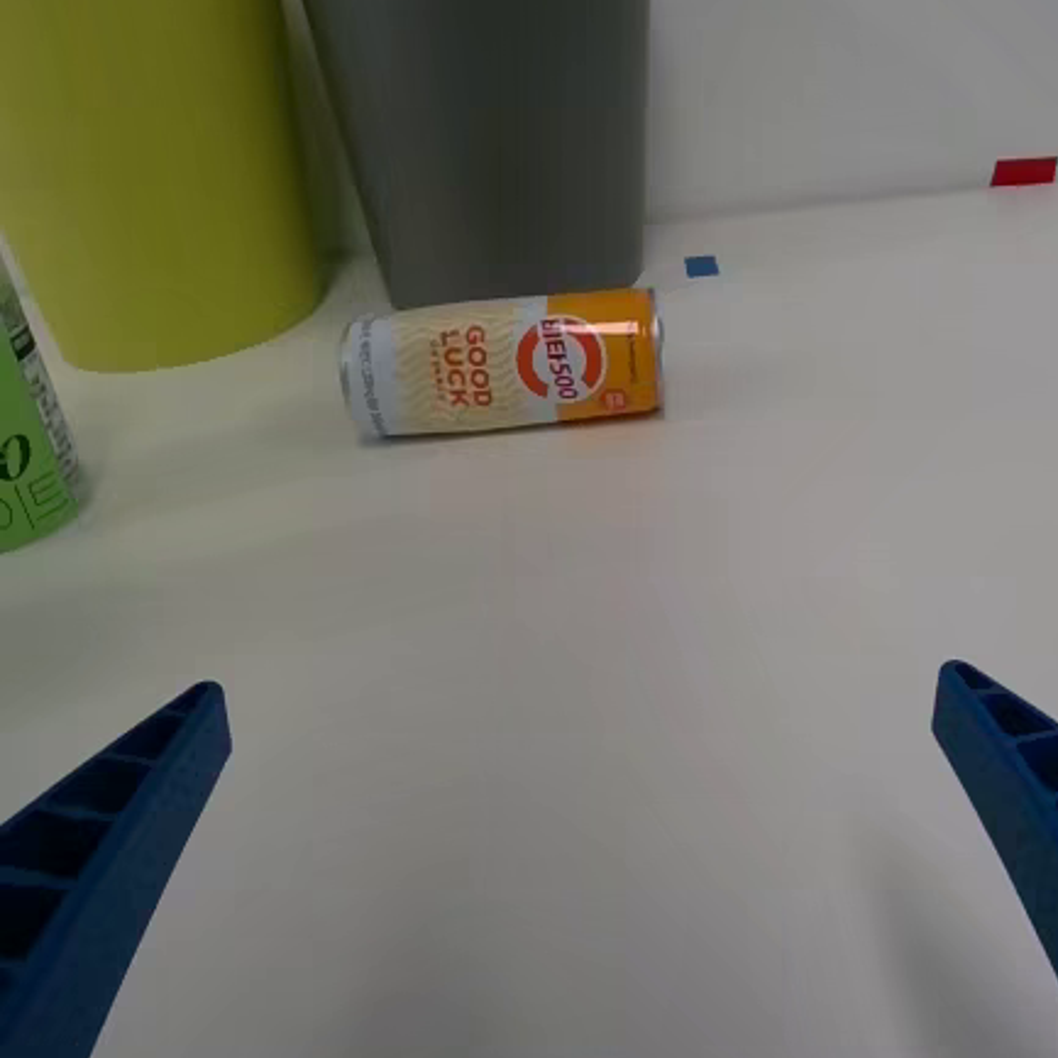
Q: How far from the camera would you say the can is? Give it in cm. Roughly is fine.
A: 39
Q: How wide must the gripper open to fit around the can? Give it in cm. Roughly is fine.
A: 5
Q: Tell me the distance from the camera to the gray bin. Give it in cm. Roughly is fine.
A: 46
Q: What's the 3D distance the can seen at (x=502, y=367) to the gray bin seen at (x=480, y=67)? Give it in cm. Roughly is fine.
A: 16
